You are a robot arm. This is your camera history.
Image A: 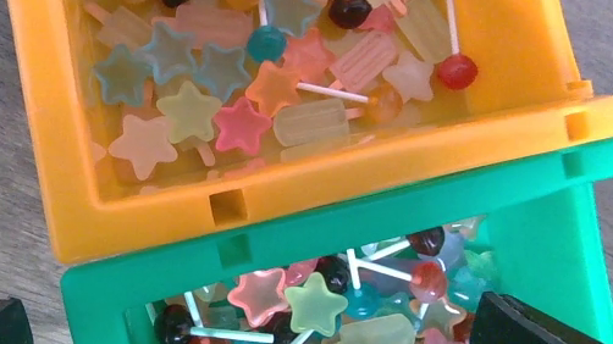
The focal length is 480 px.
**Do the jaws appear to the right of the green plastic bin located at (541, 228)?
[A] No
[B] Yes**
A

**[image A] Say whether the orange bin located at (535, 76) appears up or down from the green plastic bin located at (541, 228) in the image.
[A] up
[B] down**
A

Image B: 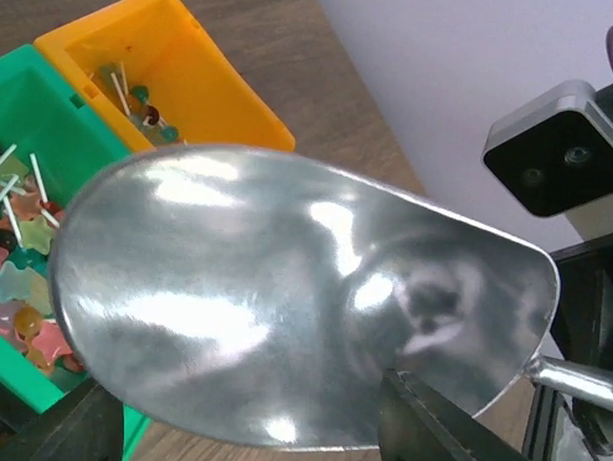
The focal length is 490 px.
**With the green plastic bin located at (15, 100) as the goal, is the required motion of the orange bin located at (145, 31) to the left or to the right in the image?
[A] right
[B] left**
B

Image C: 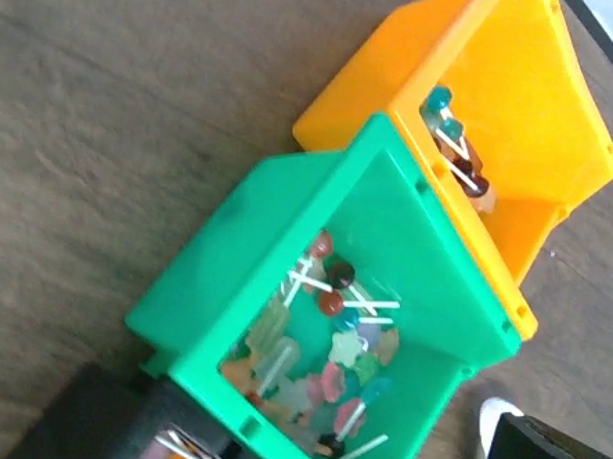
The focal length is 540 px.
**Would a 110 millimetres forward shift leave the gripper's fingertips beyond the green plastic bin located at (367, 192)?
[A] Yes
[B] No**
B

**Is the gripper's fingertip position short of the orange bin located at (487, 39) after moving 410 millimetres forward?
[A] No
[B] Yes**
A

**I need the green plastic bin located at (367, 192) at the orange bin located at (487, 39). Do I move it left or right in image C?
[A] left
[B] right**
B

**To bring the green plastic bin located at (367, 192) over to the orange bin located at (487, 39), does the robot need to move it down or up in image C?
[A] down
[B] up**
B

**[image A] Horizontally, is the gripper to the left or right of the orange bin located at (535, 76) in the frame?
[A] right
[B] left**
B

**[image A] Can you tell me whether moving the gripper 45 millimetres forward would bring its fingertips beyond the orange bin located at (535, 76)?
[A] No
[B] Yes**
A

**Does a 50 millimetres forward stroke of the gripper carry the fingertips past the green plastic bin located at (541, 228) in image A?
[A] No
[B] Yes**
A

